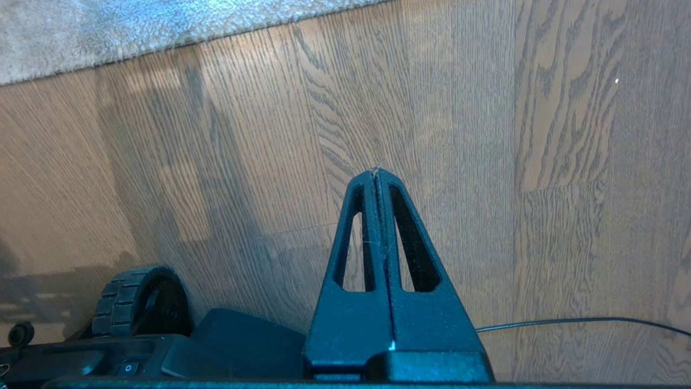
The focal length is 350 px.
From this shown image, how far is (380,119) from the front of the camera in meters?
0.44

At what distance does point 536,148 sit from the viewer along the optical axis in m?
0.45

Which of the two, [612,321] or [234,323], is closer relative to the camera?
[234,323]

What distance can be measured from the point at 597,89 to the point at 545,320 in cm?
36.8

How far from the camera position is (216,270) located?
21.69 inches

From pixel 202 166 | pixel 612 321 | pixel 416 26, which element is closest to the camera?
pixel 416 26

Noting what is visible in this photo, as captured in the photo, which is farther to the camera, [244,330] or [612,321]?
[612,321]

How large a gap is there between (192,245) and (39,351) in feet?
0.67

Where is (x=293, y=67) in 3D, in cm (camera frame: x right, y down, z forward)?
(-6.5, -15.9, 42.2)

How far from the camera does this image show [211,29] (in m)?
0.40

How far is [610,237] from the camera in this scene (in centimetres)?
51.0

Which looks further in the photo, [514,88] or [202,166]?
[202,166]

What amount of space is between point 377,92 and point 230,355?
1.295 ft

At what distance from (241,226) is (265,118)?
16.8 centimetres

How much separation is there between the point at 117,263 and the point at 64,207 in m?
0.11

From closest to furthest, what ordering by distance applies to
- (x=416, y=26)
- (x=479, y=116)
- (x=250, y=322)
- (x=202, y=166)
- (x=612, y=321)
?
(x=416, y=26)
(x=479, y=116)
(x=202, y=166)
(x=250, y=322)
(x=612, y=321)

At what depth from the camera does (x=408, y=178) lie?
1.562 feet

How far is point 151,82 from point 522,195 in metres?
0.51

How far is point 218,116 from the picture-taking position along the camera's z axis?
1.475 ft

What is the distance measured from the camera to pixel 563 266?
52.9 cm

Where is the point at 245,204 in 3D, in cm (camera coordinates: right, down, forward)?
(-14.5, 0.8, 50.1)

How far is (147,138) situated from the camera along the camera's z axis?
463mm

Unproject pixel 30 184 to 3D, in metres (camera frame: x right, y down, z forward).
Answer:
(-0.450, -0.021, 0.494)
